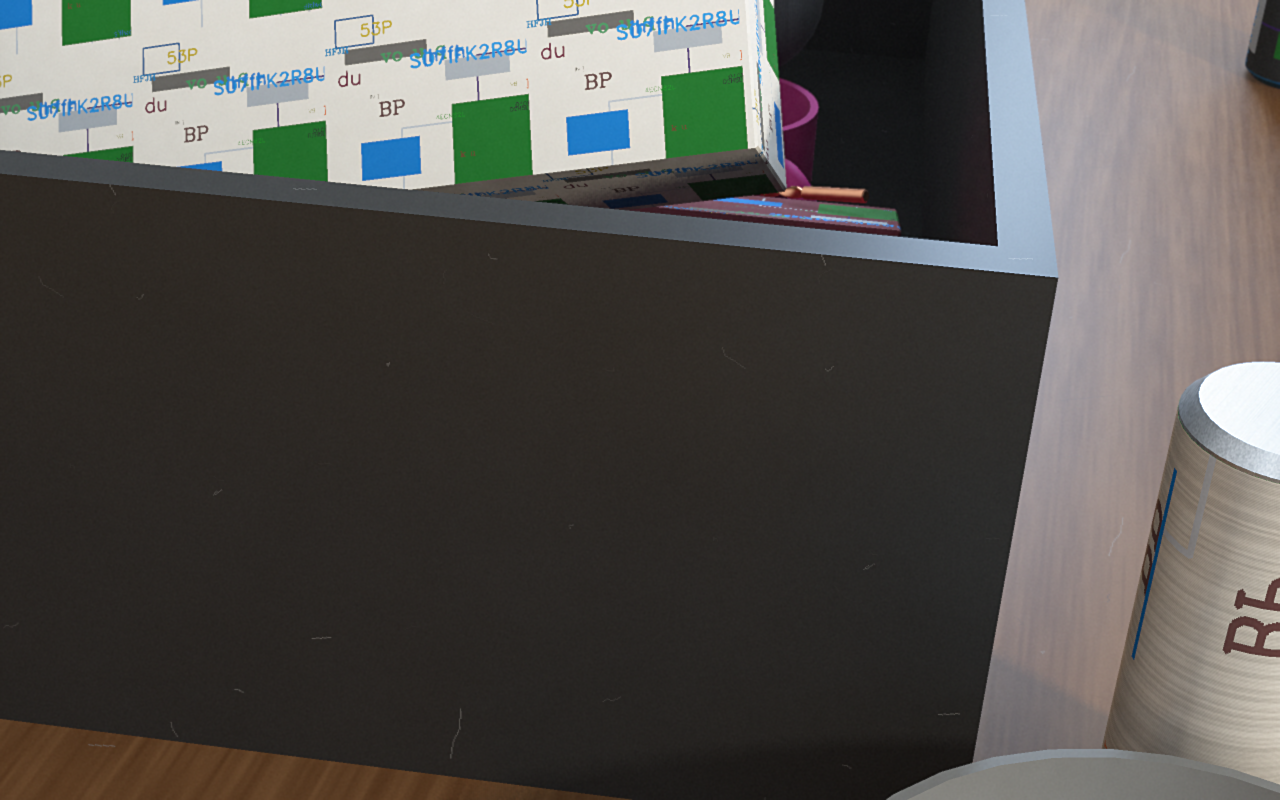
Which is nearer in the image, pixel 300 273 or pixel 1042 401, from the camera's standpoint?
pixel 300 273

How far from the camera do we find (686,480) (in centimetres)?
45.1

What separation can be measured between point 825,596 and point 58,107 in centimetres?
29.8

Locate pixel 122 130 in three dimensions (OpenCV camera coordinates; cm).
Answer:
(-16.2, -8.5, 58.2)

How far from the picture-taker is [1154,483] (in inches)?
25.72

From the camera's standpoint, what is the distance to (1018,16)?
55.9 cm

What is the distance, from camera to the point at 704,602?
46.9 centimetres

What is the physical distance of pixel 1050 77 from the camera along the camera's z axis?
0.991 meters

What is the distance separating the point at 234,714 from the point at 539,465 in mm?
125

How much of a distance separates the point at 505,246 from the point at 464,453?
59 millimetres

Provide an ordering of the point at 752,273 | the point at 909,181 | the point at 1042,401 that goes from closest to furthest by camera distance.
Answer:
the point at 752,273 → the point at 1042,401 → the point at 909,181

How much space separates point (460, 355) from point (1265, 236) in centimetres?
51.0

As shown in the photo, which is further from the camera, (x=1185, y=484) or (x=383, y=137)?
(x=383, y=137)

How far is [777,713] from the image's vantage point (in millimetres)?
484

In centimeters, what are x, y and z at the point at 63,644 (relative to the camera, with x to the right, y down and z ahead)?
(-15.7, 6.7, 50.6)

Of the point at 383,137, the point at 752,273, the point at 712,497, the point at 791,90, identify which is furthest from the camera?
the point at 791,90

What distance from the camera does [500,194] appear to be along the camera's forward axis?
0.568 m

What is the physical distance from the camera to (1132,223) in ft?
2.748

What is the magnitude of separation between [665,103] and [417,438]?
143 mm

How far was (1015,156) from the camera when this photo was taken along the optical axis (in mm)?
467

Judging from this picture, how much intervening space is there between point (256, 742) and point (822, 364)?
20.0 centimetres

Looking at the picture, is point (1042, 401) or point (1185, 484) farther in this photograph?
point (1042, 401)

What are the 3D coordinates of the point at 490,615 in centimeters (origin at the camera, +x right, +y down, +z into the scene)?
(-3.9, 5.6, 48.1)
